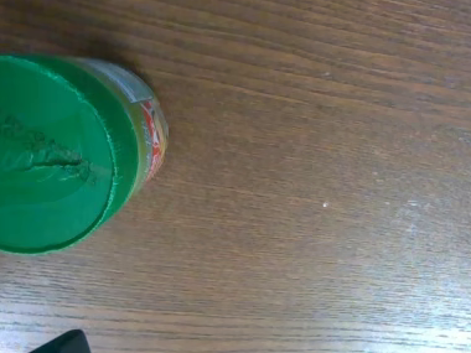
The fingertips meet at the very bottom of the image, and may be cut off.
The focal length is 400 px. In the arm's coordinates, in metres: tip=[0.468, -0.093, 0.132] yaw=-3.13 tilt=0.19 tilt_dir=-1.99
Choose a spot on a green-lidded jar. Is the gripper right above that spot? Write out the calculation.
Green-lidded jar: pixel (35, 134)
Where the gripper would land: (273, 198)
Offset right in the image ≈ -0.078 m
Offset up in the image ≈ 0.045 m
Image right, in the arm's axes = (cos(yaw), sin(yaw)) = (cos(-3.13), sin(-3.13)) = (-1.000, -0.012)
Image up, in the arm's axes = (-sin(yaw), cos(yaw)) = (0.012, -1.000)
Move = offset right · image right + offset up · image up = -0.078 · (-1.000, -0.012) + 0.045 · (0.012, -1.000) = (0.079, -0.044) m
Goal = tip + move = (0.468, -0.093) + (0.079, -0.044) = (0.547, -0.137) m
Length of the move = √(0.079² + (-0.044)²) = 0.090 m
Lined up (within 0.02 m)? 0.090 ≥ 0.02, so no
